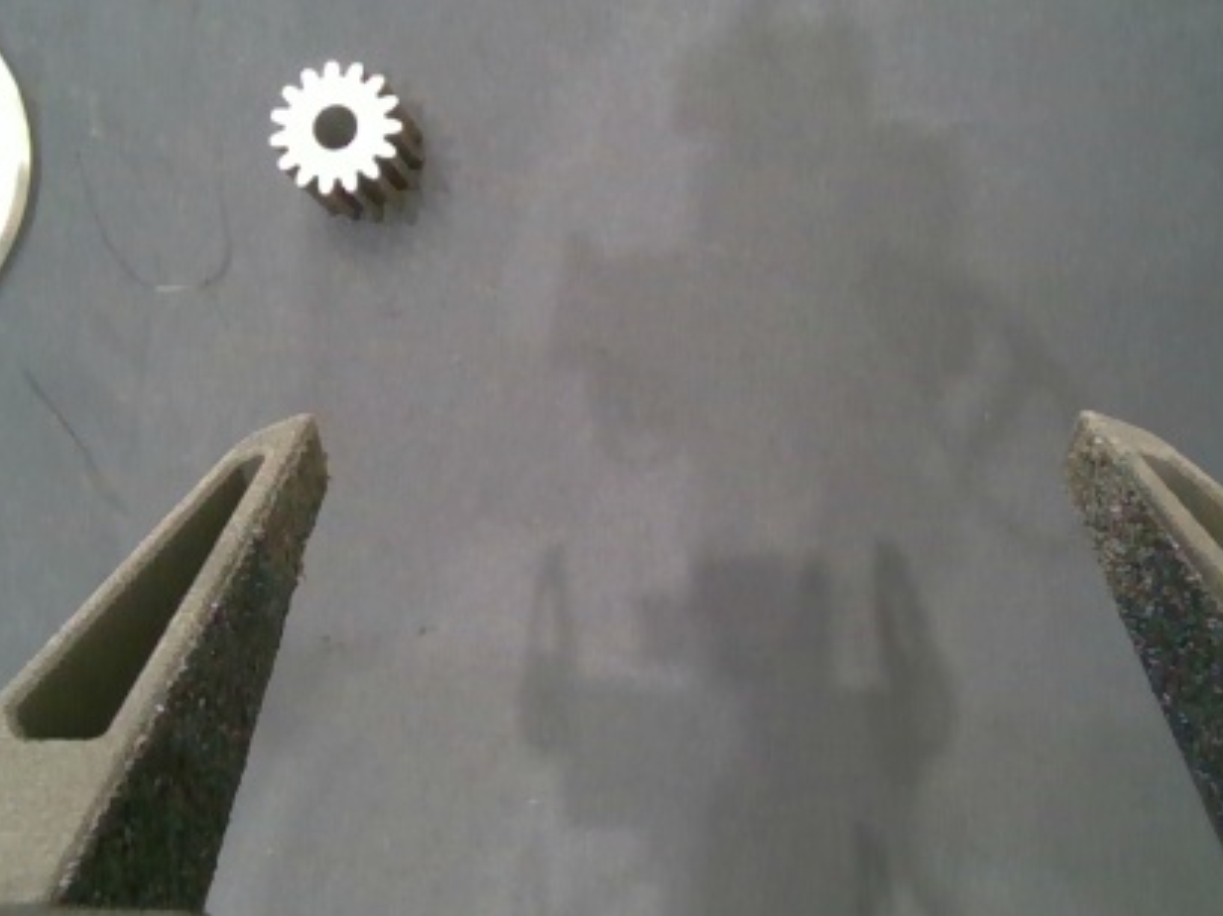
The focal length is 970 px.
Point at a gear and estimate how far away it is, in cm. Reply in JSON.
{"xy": [343, 141], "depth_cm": 30.8}
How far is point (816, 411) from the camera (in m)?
0.303
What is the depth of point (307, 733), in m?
0.315
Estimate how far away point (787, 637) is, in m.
0.301
